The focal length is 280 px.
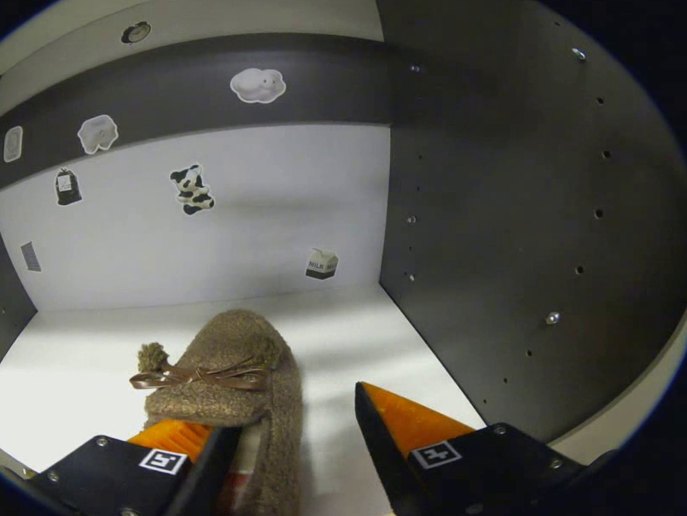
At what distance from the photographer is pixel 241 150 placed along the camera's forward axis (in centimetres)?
22.8

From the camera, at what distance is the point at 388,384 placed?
21.3 cm

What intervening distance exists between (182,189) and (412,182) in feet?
0.74

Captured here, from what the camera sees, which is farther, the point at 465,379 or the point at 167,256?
the point at 167,256

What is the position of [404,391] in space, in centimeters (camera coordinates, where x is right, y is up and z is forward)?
(5.7, -12.7, 20.4)

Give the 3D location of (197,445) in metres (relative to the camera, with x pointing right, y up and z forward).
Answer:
(-0.052, -0.084, 0.070)

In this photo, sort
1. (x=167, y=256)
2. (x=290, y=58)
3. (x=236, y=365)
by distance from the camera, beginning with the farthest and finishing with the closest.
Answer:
(x=167, y=256) → (x=290, y=58) → (x=236, y=365)

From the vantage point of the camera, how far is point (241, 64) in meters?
0.18

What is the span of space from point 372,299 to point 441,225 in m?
0.15

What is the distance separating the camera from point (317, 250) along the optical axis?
1.038 ft

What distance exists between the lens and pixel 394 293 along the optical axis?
1.065ft

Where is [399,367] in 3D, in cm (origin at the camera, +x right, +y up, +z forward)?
(5.6, -11.3, 23.1)

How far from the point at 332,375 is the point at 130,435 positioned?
0.607ft

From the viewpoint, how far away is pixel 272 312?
0.983 ft

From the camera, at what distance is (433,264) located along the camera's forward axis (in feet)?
0.78

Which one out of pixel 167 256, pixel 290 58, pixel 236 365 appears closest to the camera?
pixel 236 365

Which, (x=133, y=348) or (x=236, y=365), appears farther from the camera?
(x=133, y=348)

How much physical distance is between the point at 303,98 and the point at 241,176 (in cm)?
10.8

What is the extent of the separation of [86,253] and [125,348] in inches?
5.27

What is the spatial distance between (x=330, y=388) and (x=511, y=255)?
179mm

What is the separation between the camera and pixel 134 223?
21.8 centimetres

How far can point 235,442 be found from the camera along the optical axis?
9.1 cm

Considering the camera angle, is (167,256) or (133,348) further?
(167,256)
